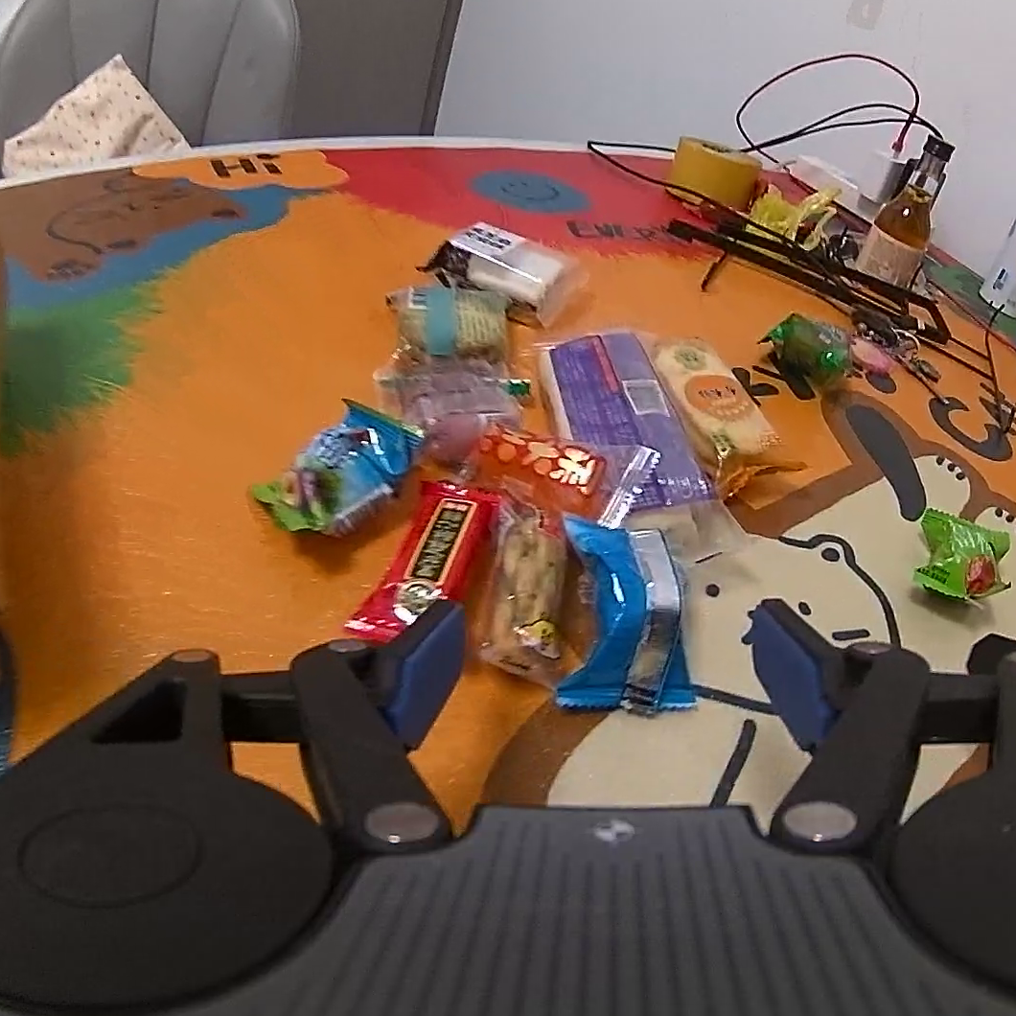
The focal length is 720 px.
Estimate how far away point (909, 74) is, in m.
0.816
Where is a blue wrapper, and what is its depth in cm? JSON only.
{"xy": [636, 665], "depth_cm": 20.2}
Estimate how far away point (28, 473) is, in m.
0.198
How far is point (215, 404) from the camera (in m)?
0.257
